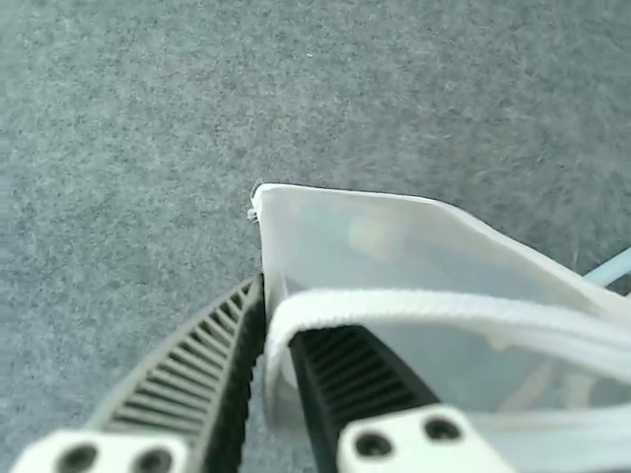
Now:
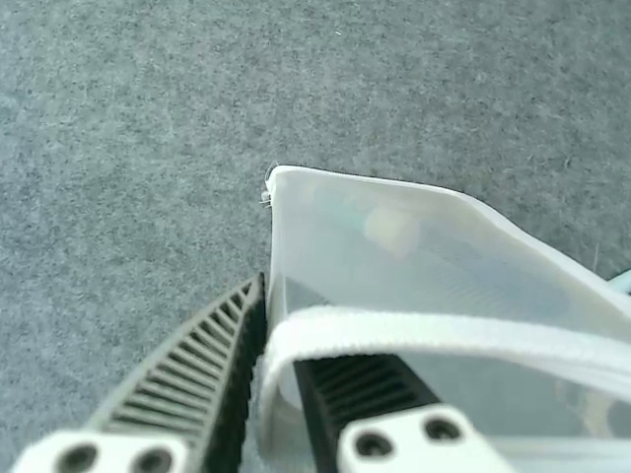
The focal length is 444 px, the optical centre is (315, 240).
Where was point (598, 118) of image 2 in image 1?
[566, 116]
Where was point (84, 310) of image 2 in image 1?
[84, 335]
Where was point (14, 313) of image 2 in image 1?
[17, 343]
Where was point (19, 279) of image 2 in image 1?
[19, 309]
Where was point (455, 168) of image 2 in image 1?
[431, 173]
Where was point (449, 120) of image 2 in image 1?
[422, 129]
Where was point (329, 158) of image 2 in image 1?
[310, 173]
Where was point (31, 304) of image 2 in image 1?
[32, 333]
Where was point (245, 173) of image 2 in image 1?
[231, 193]
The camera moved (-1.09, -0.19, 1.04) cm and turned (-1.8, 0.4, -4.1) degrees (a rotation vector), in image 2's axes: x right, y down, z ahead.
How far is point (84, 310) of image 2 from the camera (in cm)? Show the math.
In image 1: (84, 335)
Lens distortion: small
Without the rotation = (84, 335) rotated by (1.8, -0.4, 4.1) degrees = (76, 304)
Shift in x = 76 − 84 = -8 px, too small to triangulate
Estimated depth ≈ 25.5 cm
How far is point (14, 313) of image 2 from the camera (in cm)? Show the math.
In image 1: (17, 343)
Lens distortion: small
Without the rotation = (17, 343) rotated by (1.8, -0.4, 4.1) degrees = (8, 307)
Shift in x = 8 − 14 = -6 px, too small to triangulate
Estimated depth ≈ 25.2 cm
